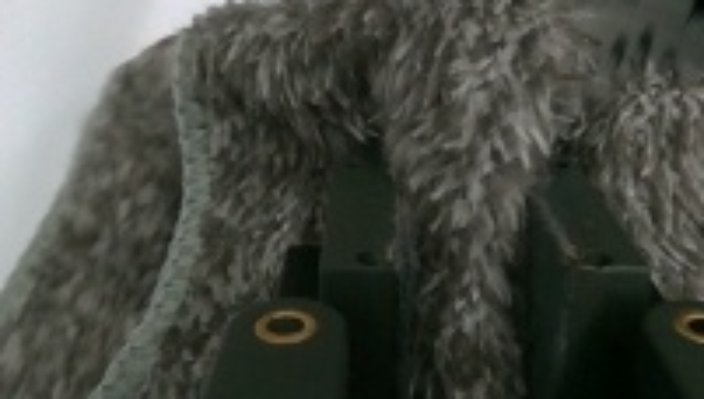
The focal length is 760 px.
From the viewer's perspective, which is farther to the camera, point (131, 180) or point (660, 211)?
point (131, 180)

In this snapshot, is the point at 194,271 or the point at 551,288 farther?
the point at 194,271

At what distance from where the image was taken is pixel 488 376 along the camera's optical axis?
3.11 inches

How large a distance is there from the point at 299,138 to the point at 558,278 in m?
0.039

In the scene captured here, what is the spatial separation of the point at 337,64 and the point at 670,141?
0.042m

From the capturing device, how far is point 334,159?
0.096 m

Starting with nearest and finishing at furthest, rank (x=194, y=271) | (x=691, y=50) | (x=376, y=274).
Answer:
1. (x=376, y=274)
2. (x=194, y=271)
3. (x=691, y=50)

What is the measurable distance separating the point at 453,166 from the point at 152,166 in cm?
5.3

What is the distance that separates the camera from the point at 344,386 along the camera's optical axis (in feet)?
0.206

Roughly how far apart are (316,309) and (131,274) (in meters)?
0.051

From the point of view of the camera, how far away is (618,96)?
9.3 centimetres

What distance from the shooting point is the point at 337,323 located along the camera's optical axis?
0.070 metres

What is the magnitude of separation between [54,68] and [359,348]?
122 mm

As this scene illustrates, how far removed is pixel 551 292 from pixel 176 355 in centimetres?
4.9

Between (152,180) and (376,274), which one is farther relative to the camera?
(152,180)

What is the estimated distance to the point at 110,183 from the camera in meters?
0.120

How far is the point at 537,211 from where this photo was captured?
8.1cm

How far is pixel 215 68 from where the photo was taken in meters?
0.099

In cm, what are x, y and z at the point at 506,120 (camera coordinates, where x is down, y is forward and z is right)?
(-0.9, 8.5, 1.7)

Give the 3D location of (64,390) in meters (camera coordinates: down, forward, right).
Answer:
(0.028, 0.114, -0.042)

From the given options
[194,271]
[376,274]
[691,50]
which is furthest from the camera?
[691,50]

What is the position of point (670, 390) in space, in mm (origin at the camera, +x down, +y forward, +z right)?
(16, 63, 27)

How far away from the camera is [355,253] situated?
7.6 centimetres
